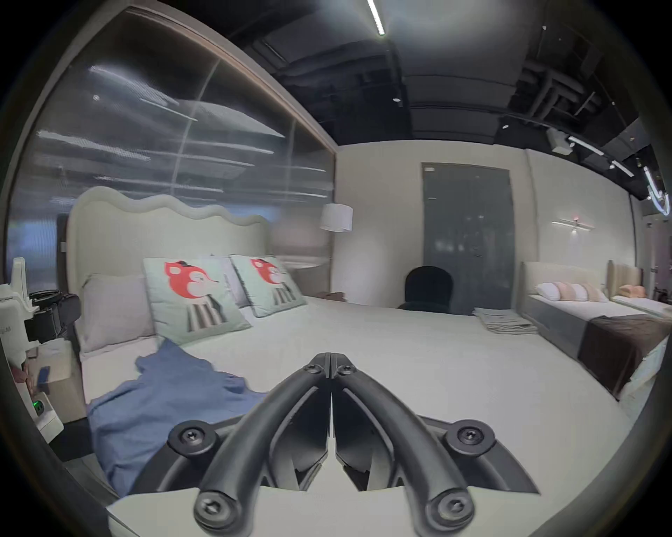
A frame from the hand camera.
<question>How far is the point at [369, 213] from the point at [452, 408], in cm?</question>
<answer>about 276.3 cm</answer>
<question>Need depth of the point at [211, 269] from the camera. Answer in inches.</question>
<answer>about 31.6 in</answer>
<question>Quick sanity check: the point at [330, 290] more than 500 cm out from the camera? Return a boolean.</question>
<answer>false</answer>
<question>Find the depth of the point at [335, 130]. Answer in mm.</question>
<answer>about 2985 mm</answer>
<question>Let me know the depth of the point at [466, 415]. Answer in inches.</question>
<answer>about 11.7 in</answer>
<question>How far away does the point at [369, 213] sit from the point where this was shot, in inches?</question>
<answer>about 111.5 in</answer>
